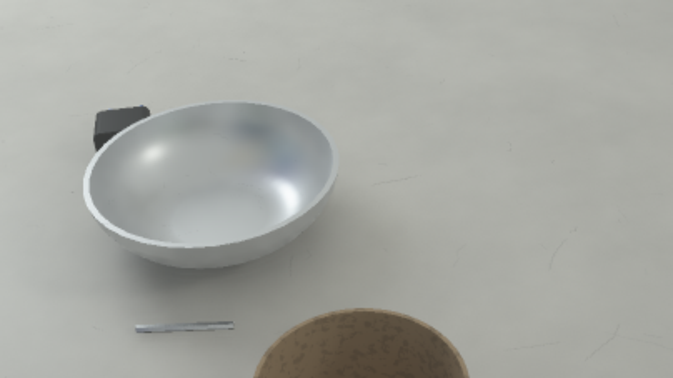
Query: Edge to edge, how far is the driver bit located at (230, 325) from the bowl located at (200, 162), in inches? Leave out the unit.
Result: 1.0
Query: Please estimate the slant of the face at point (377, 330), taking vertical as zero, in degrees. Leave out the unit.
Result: 2
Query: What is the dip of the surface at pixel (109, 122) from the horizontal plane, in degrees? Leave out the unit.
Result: 0
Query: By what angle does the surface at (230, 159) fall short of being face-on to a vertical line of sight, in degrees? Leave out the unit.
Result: 37
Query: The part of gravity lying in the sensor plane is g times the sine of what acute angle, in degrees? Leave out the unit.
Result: 54
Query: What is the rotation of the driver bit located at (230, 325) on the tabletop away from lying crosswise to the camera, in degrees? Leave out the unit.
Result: 0
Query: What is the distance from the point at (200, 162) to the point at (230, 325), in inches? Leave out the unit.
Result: 4.9
